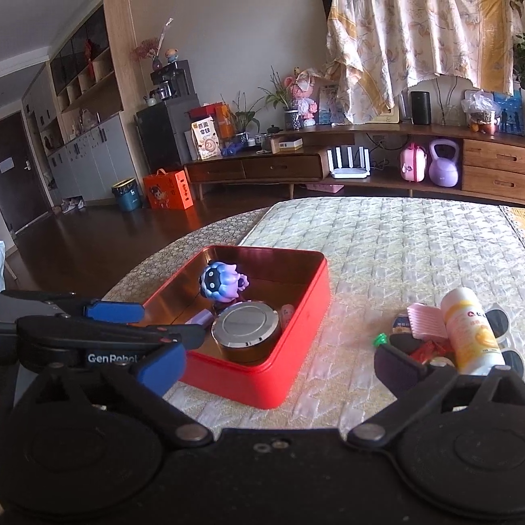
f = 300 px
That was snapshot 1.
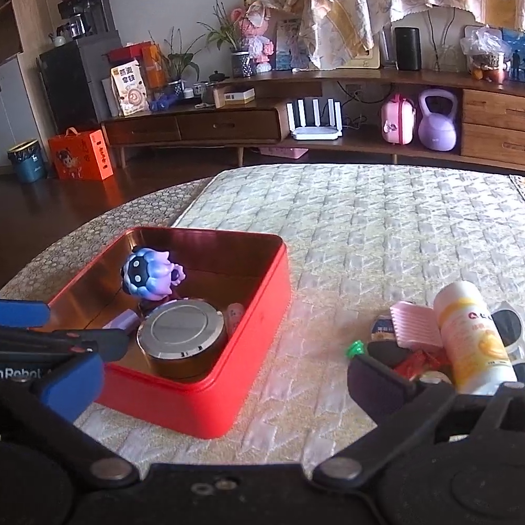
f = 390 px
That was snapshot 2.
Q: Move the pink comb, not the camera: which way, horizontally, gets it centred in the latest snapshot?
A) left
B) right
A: A) left
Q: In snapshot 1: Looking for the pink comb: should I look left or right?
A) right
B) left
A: A) right
